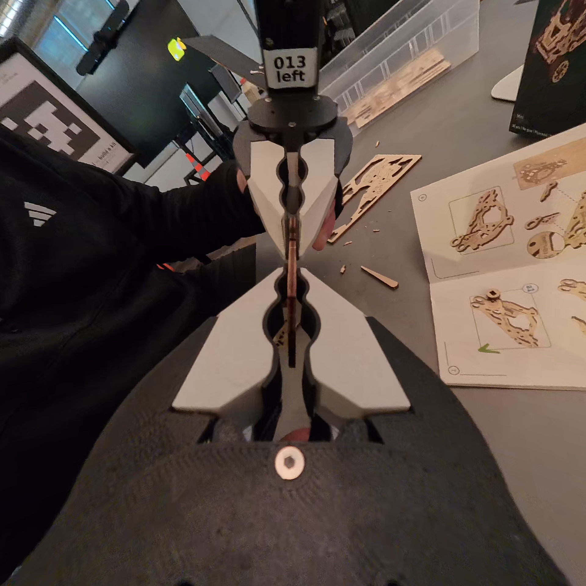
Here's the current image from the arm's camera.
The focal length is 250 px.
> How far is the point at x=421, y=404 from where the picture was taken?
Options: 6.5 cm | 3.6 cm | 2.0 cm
6.5 cm
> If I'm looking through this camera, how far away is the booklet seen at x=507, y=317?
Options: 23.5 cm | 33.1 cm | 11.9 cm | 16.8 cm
16.8 cm
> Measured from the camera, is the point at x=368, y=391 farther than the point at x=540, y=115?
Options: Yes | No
No
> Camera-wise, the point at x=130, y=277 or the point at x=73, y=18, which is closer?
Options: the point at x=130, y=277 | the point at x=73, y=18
the point at x=130, y=277
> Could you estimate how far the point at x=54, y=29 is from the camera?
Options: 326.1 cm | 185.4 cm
326.1 cm
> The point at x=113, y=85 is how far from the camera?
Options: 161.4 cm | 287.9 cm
287.9 cm
